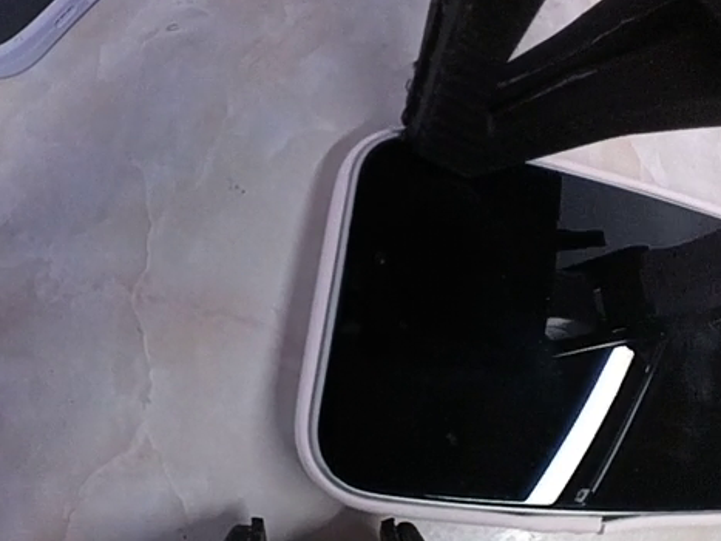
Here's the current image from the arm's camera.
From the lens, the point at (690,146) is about 13.7 cm away.
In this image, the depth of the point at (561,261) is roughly 11.3 cm.
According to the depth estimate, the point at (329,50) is 12.8 cm from the camera.
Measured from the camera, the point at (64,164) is 11.1 cm away.
